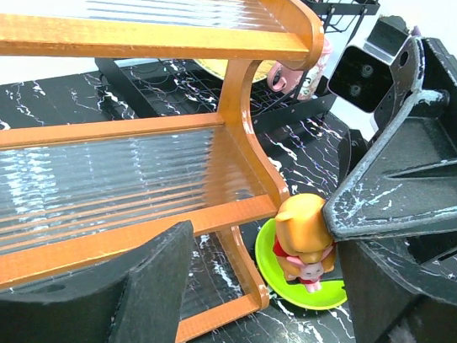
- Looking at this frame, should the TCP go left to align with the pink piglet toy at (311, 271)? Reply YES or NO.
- NO.
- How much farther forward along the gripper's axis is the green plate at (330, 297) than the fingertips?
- 0.092 m.
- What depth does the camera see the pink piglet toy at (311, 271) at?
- 0.140 m.
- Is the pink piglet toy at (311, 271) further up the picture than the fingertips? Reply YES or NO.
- NO.
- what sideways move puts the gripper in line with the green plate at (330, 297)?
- Right by 0.080 m.
